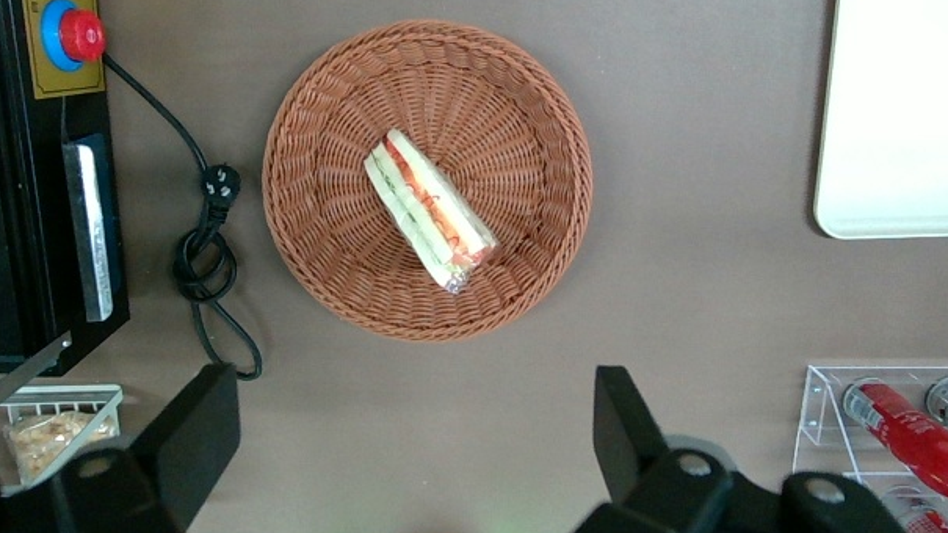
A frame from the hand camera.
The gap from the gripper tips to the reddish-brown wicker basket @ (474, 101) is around 0.417 m.
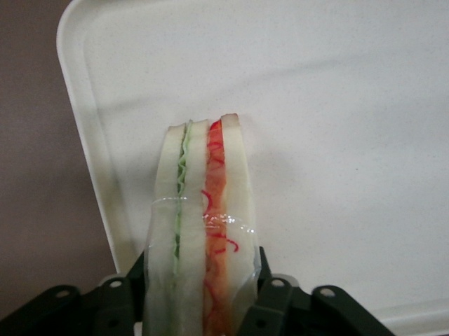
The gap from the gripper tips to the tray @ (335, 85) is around 0.138 m.
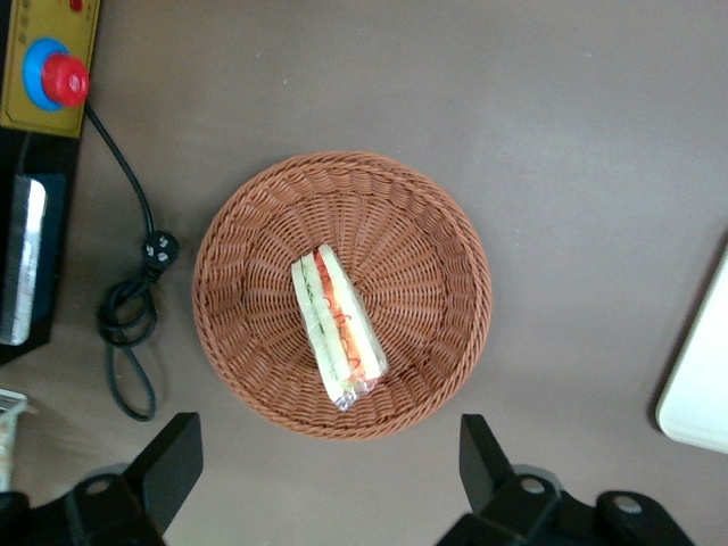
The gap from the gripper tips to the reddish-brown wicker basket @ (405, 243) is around 0.308 m.
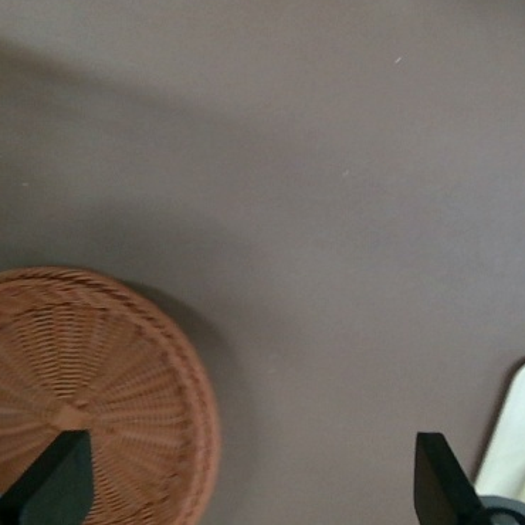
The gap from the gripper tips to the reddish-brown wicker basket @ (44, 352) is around 0.416 m.
